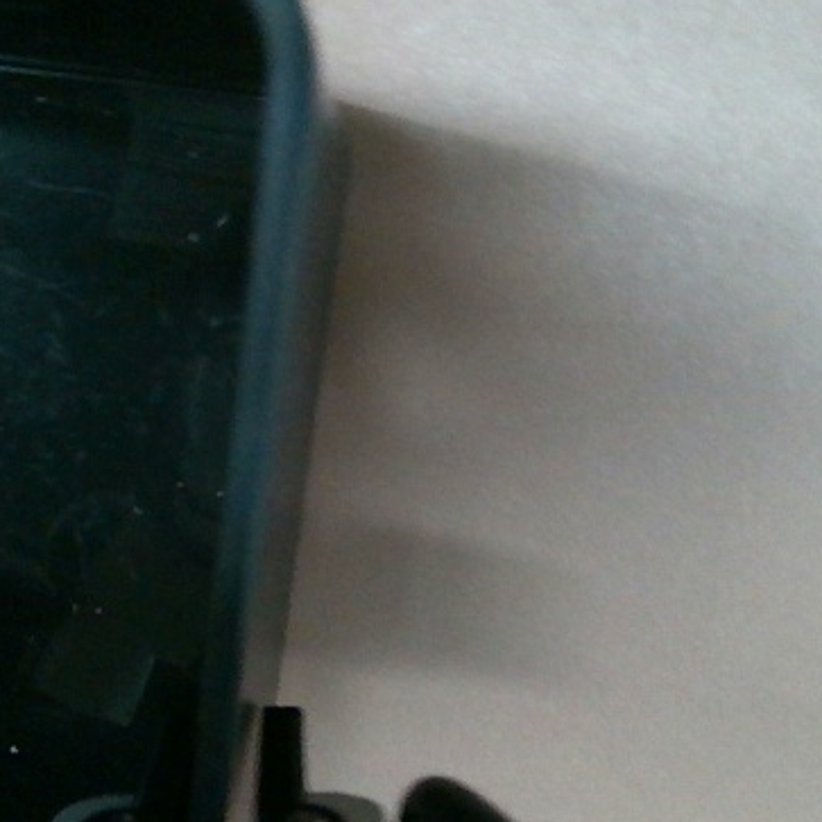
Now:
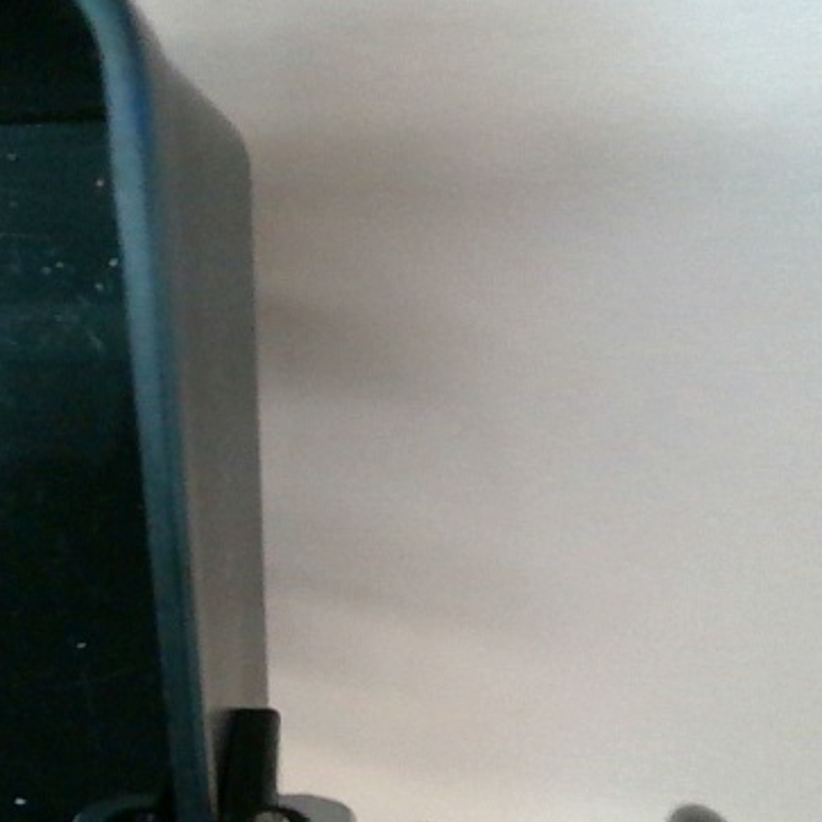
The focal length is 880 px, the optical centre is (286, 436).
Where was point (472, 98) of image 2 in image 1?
out of view
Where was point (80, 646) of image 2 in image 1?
moved
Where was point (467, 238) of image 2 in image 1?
out of view
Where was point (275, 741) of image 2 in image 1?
on the gripper
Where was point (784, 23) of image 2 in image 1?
out of view
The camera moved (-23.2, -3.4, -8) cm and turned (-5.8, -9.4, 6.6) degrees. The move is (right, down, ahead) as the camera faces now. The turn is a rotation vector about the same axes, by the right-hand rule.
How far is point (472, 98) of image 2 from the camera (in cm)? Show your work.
Match in image 1: out of view, so can't triangulate
Depth by eye ≈ 28.3 cm
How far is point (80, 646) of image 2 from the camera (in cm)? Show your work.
Match in image 1: it moved, so can't triangulate
Depth by eye ≈ 22.3 cm
